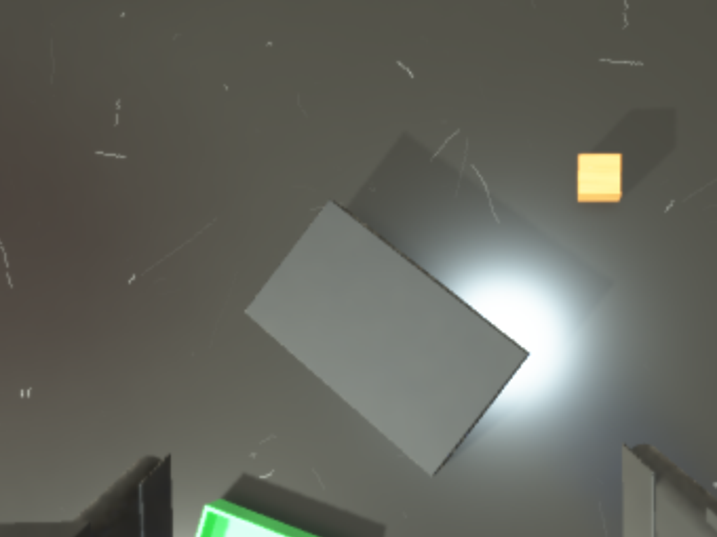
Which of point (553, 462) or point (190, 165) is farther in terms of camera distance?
point (190, 165)

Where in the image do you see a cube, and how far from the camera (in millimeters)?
[599,177], 448 millimeters

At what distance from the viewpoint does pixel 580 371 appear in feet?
1.522

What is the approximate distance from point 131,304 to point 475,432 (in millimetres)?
282

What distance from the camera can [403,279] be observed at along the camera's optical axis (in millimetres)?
462

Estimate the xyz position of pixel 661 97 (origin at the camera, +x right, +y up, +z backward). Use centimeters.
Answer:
(20.3, 11.5, -46.7)

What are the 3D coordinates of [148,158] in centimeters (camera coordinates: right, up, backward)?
(-16.8, 8.8, -57.3)

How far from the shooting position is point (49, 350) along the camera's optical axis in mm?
580

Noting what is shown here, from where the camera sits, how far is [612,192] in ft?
1.459

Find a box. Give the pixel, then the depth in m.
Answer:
(386, 335), 0.461 m

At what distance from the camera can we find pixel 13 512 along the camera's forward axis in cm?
57.3

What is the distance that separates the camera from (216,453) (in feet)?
1.739

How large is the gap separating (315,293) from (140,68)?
0.258 metres

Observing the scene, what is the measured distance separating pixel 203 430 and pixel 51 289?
0.578ft

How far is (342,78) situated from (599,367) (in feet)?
0.912

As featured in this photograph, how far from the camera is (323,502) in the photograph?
1.652 feet

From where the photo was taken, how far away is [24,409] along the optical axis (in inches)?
22.84
